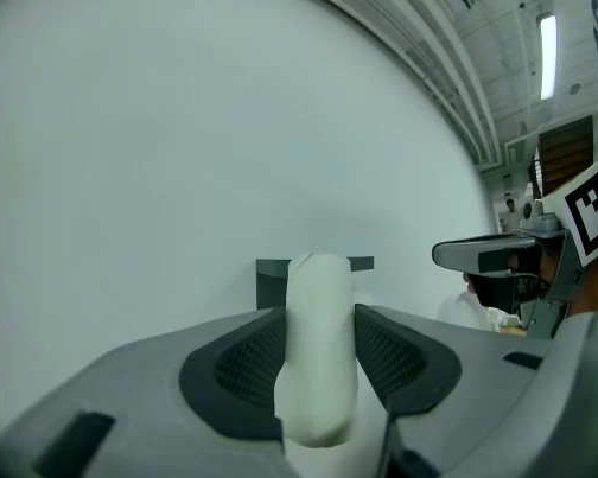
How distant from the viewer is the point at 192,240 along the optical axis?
0.785 feet

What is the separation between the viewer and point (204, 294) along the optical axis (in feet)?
0.792

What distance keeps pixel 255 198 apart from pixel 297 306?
0.216m

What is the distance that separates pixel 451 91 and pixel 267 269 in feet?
7.904

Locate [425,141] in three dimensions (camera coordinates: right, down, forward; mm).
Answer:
(682, -514, 742)

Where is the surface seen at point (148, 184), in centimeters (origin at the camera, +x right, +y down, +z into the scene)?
(-21.8, -7.1, 21.2)

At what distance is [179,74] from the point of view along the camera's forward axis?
224 millimetres

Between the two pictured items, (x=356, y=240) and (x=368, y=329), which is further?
(x=356, y=240)

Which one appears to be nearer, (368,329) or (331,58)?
(368,329)

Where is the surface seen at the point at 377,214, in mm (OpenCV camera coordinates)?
(203, -62, 431)

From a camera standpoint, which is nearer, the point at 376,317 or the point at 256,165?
the point at 376,317

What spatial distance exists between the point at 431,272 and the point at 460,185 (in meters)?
1.077

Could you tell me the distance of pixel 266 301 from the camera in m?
0.280

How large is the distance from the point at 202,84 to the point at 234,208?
0.255 m

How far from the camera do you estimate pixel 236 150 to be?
27.6 cm

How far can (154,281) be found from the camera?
0.690 feet

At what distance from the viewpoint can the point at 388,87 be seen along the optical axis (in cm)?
63.4

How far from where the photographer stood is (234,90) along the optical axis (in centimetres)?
27.6

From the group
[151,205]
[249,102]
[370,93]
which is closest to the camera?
[151,205]

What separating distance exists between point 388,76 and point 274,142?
3.141ft

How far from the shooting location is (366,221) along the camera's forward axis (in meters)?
0.406

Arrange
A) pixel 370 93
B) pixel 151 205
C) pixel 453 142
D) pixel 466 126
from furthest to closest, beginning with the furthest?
1. pixel 466 126
2. pixel 453 142
3. pixel 370 93
4. pixel 151 205

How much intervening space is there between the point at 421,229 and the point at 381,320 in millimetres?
607
